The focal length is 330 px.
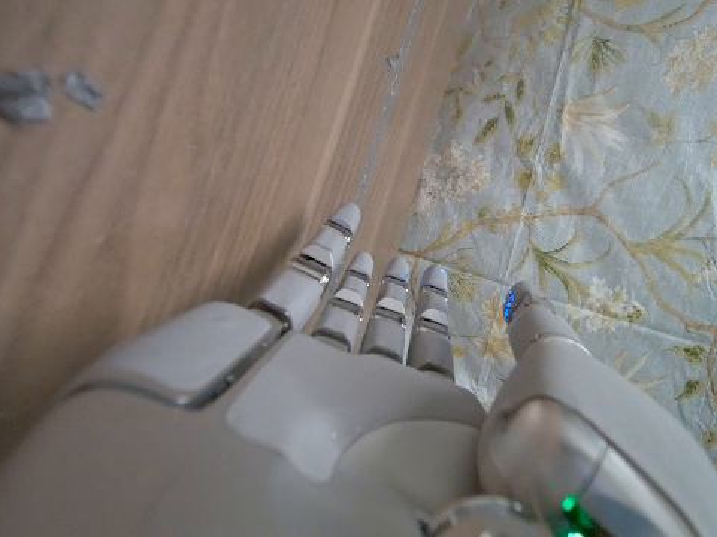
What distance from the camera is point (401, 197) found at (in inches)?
17.31

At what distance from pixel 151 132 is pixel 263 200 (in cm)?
5.9

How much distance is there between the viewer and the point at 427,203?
1.721 ft

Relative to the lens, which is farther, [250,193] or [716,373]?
[716,373]

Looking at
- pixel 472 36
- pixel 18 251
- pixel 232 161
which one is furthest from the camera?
pixel 472 36

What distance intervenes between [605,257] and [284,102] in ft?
1.59

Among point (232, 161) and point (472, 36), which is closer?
point (232, 161)

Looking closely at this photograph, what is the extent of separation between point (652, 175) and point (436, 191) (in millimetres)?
305

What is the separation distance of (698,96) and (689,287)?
0.802 feet

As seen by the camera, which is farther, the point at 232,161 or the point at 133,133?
the point at 232,161

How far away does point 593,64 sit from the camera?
45.1 centimetres

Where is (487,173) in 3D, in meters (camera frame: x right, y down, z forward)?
(0.204, -0.137, 0.497)

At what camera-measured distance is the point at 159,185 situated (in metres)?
0.11

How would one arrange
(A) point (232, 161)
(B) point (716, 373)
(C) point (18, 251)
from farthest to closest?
(B) point (716, 373) > (A) point (232, 161) > (C) point (18, 251)

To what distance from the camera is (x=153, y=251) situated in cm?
11.5

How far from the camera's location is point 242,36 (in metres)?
0.12

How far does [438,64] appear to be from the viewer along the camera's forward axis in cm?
43.7

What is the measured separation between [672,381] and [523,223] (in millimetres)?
299

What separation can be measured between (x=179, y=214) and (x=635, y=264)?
0.55m

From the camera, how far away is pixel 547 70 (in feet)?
1.56

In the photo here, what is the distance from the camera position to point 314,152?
0.629ft

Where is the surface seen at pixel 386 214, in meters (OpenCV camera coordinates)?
(0.035, -0.058, 0.384)

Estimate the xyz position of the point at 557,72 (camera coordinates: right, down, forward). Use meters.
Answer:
(0.302, -0.274, 0.470)
